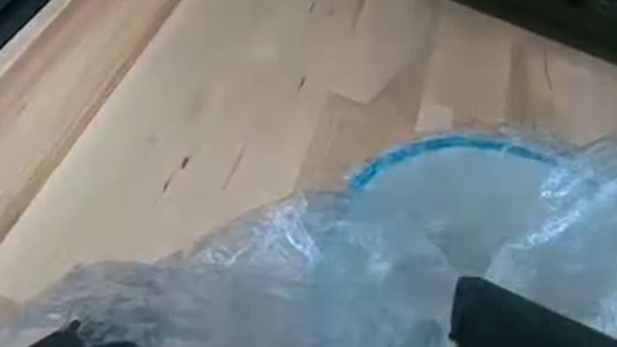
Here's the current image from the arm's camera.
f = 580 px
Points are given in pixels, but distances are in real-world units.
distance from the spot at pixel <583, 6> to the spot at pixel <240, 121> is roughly 22.6 centimetres
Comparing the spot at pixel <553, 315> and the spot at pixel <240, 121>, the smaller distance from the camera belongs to the spot at pixel <553, 315>.
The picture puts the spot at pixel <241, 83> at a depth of 26.6 centimetres.
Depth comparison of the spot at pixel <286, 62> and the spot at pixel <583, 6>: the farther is the spot at pixel <583, 6>.
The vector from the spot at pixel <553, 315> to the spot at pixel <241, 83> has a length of 19.8 centimetres.
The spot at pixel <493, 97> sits 30.5 centimetres from the camera.
